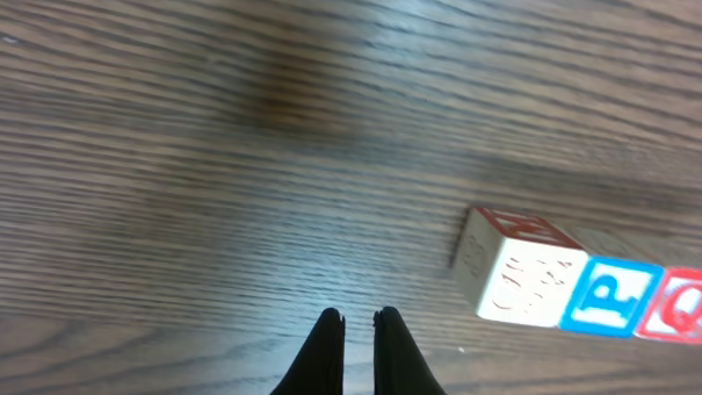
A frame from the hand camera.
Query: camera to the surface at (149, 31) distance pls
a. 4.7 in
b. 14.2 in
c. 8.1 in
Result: a
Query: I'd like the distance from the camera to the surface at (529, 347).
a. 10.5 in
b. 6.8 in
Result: b
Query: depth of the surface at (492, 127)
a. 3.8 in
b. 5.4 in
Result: b
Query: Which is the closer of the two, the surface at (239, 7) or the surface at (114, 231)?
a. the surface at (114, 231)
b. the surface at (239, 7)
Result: b
